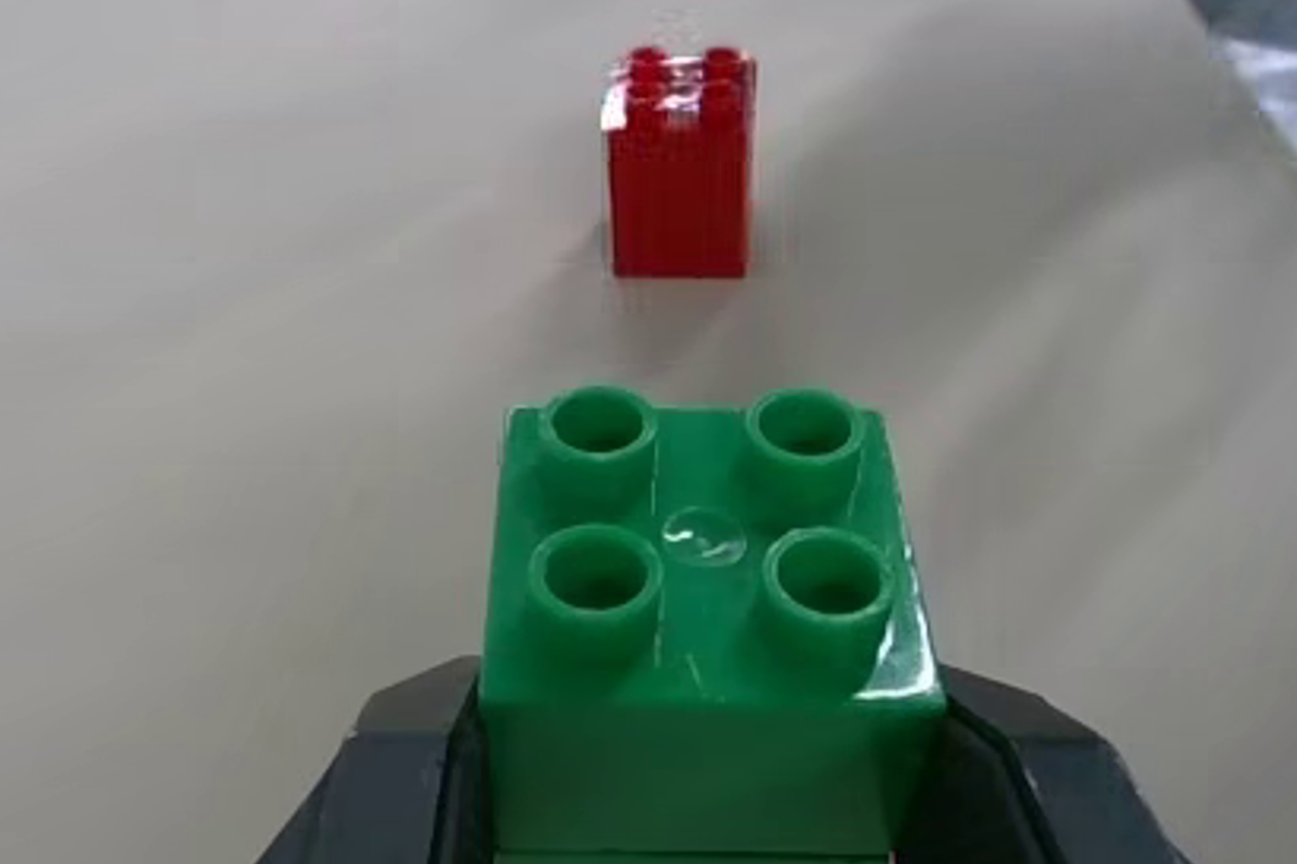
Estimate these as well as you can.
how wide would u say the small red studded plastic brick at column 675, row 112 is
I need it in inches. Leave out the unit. 1.2
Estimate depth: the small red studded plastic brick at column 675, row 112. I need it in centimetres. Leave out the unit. 26.9
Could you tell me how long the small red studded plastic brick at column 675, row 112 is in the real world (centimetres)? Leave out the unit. 4.8
